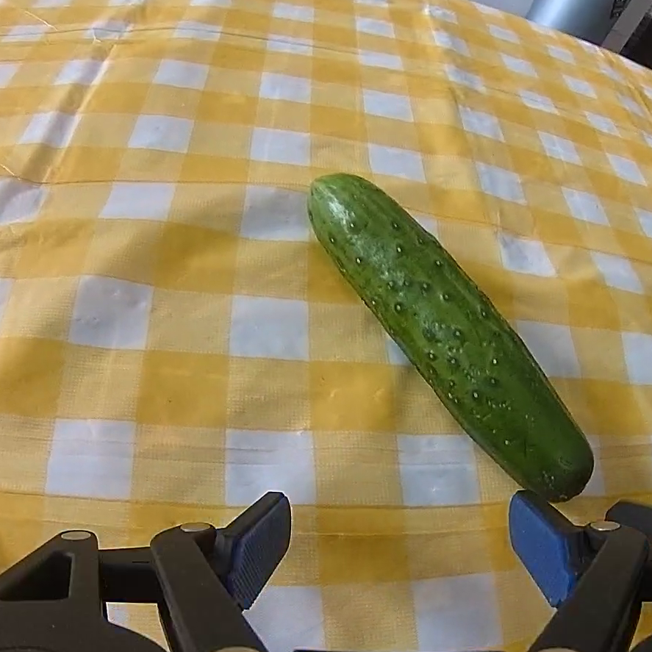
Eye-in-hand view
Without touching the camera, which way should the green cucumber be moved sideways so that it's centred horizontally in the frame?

left

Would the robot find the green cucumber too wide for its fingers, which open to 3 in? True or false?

false

